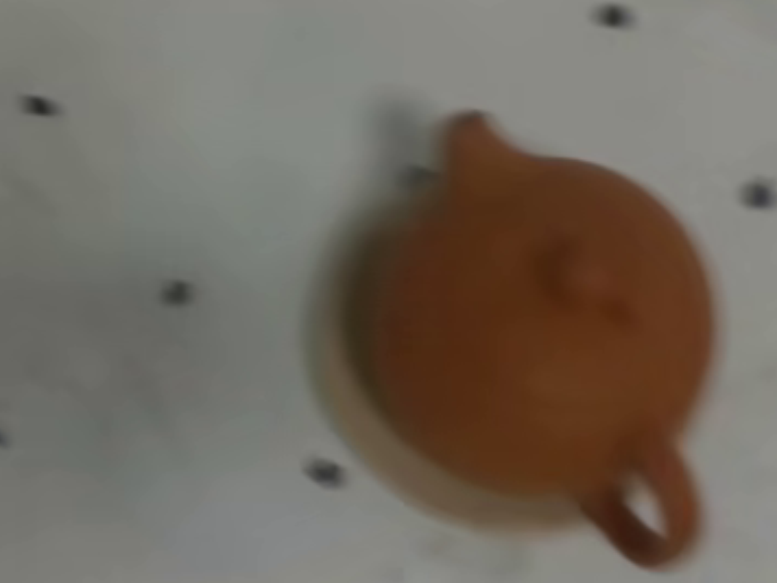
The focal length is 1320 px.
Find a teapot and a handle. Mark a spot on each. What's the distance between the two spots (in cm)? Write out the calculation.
Teapot: at (538, 328), depth ≈ 32.1 cm
Handle: at (649, 516), depth ≈ 35.5 cm
Gap across the image ≈ 6.2 cm
Depth gap = 35.5 - 32.1 = 3.4 cm
Total distance = √(gap across the image² + depth gap²) = √(6.2² + 3.4²) = 7.1 cm
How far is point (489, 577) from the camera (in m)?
0.357
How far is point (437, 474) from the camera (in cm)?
36.5
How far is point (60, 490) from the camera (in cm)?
36.8
